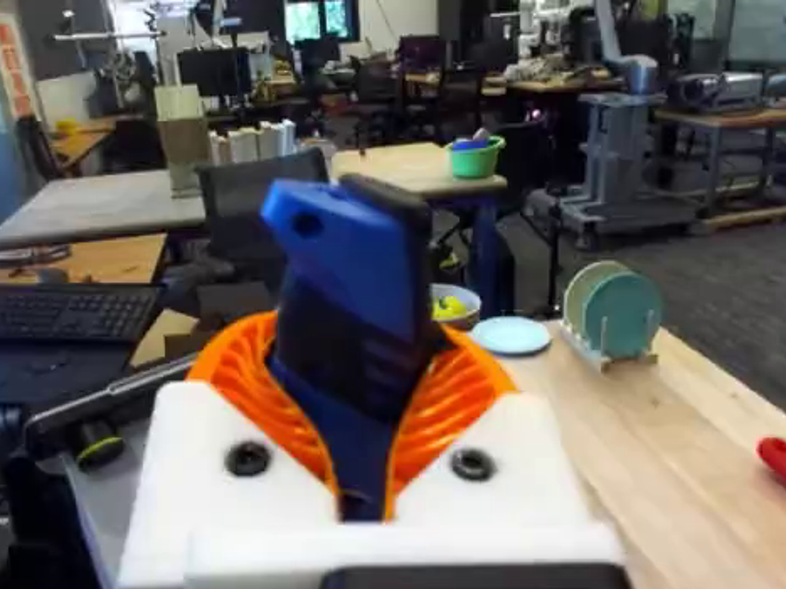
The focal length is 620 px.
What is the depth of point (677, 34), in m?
3.94
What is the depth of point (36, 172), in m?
2.94
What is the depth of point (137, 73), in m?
5.11
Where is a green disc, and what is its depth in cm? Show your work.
Location: (623, 302)
Edges: (603, 353), (641, 276)
Size in the image = sqrt((641 - 603)^2 + (353 - 276)^2) = 86 px
Actual size ≈ 11.3 cm
Distance = focal length * actual size / size in the image = 620 * 11.3 / 86 = 81.5 cm
